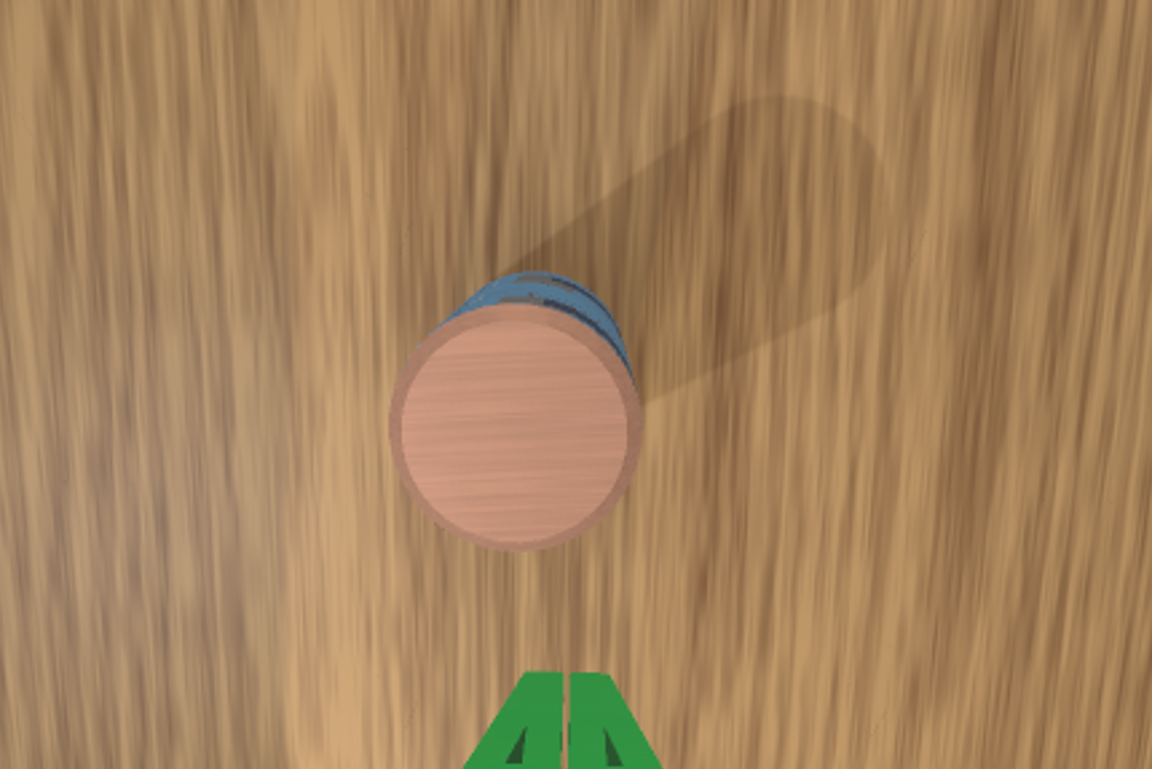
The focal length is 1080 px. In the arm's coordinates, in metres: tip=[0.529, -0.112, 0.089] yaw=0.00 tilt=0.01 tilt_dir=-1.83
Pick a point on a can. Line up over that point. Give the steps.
Can: pixel (518, 416)
Going straight down, the gripper lands at: (576, 406)
Error right in the picture ≈ -0.014 m
Error up in the picture ≈ -0.003 m
Picture right, in the arm's axes = (cos(yaw), sin(yaw)) = (cos(0.00), sin(0.00)) = (1.000, 0.000)
Picture up, in the arm's axes = (-sin(yaw), cos(yaw)) = (0.000, 1.000)
Move = error right × picture right + error up × picture up = -0.014 × (1.000, 0.000) + (-0.003) × (0.000, 1.000) = (-0.014, -0.003) m
New position = tip + move = (0.529, -0.112) + (-0.014, -0.003) = (0.515, -0.115) m
Distance to move = √((-0.014)² + (-0.003)²) = 0.014 m
Lined up to begin with (within 0.02 m)? 0.014 < 0.02, so yes
